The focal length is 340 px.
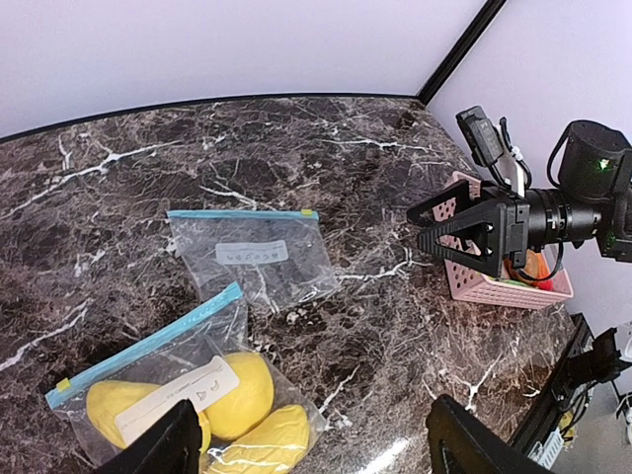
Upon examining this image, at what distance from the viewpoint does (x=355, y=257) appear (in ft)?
1.52

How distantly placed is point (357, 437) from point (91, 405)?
0.28 m

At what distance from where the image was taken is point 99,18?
0.32m

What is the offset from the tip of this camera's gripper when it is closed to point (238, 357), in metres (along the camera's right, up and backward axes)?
(-0.062, -0.049, -0.185)

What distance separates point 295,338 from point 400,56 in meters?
0.67

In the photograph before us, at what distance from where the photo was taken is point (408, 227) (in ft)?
1.75

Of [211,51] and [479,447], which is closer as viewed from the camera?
[479,447]

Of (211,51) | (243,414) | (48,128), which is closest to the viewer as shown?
(243,414)

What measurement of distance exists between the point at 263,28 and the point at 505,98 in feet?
2.00

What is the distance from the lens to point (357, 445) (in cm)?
32.7

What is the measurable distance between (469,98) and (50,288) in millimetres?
964

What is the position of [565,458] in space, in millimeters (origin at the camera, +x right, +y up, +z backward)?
(474, -405, -402)

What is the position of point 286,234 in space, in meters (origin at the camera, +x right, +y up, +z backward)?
(-0.027, 0.005, -0.439)

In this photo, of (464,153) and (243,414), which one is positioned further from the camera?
(464,153)

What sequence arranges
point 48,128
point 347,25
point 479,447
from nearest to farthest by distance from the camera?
point 479,447 < point 48,128 < point 347,25

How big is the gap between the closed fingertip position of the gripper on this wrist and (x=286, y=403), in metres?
0.27

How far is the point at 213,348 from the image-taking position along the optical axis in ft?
1.06

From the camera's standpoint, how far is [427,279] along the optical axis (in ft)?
1.61

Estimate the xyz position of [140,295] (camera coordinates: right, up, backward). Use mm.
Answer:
(-178, -61, -328)

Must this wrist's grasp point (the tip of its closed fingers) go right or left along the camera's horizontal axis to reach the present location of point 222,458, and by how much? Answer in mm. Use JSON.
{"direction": "left", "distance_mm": 73}

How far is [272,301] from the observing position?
1.260 ft

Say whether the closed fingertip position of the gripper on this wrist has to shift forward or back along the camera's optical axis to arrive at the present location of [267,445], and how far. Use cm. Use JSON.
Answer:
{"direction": "forward", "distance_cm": 15.7}

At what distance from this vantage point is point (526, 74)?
0.63 meters

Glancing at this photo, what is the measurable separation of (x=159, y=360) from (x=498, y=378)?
0.48m

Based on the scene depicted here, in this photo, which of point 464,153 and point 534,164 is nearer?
point 534,164

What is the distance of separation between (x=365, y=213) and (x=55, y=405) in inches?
18.56

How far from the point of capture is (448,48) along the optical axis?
2.433 ft
